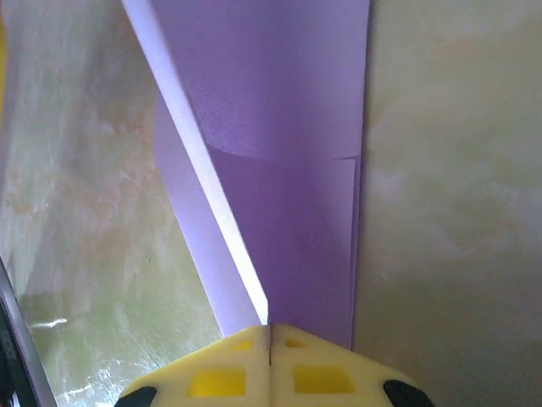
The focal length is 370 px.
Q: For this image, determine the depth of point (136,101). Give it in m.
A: approx. 0.167 m
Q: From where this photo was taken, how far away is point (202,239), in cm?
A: approx. 12.6 cm
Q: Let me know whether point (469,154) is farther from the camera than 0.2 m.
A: no
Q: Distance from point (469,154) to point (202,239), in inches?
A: approx. 3.4 in
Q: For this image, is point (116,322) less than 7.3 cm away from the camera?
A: no
